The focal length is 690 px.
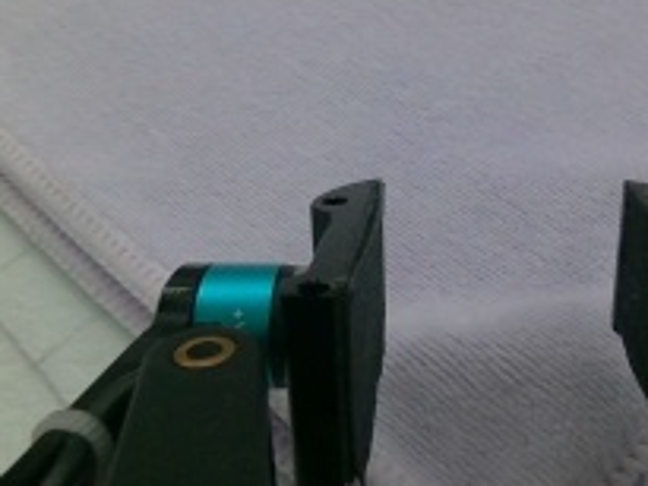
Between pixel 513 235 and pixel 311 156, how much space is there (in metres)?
0.05

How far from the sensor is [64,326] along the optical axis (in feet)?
0.47

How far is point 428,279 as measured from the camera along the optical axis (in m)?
0.14

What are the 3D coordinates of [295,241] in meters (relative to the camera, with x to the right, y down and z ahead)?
(-0.005, 0.000, 0.144)

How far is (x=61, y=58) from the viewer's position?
0.19 m

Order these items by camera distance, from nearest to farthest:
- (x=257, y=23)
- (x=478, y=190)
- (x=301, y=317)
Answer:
(x=301, y=317), (x=478, y=190), (x=257, y=23)

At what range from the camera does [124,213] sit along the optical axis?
6.12 inches

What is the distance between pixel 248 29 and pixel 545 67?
7.8cm

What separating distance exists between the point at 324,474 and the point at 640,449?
6.5cm

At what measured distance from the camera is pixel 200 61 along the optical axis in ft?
0.59

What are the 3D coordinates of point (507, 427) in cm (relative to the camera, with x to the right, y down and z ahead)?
(3.2, 3.2, 11.9)

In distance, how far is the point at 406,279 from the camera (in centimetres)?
13.7

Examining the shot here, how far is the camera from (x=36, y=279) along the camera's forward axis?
0.15 meters

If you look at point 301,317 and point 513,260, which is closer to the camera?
point 301,317

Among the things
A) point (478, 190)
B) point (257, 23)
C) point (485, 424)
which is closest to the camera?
point (485, 424)

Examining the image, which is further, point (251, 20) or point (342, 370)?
point (251, 20)

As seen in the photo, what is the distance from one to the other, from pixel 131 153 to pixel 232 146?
23mm

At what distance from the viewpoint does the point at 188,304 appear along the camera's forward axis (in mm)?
84

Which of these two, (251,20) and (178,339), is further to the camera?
(251,20)

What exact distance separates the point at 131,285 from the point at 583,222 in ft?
0.31

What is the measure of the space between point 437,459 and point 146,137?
3.90 inches

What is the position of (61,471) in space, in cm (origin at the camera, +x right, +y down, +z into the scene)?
(-2.3, 2.0, 6.6)

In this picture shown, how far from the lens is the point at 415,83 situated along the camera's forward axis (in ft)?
0.54
